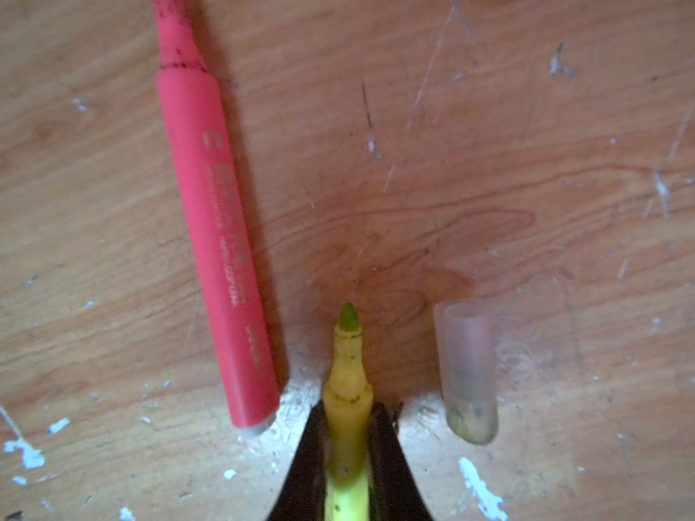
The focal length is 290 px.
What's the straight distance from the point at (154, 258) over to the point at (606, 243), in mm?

138

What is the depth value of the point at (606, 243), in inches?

3.2

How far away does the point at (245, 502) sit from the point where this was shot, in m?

0.114

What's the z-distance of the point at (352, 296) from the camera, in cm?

9.3

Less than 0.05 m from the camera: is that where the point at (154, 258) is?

No

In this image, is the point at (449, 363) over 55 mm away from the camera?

Yes

